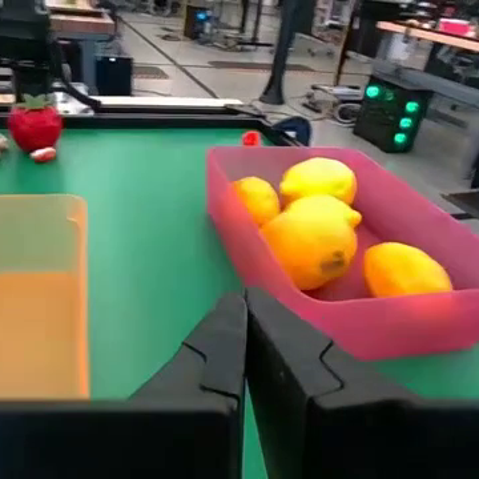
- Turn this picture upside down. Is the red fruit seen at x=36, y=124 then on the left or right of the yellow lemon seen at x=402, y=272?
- right
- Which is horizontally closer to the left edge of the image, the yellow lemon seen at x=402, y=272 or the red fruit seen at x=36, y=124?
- the red fruit
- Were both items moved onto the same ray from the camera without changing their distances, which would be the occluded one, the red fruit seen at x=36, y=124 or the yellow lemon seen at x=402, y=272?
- the red fruit
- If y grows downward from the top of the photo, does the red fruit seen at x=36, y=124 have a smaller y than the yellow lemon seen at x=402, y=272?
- yes
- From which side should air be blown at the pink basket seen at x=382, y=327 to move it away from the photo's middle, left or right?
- left
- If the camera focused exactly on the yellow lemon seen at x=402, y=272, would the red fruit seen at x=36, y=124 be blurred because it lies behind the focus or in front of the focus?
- behind the focus
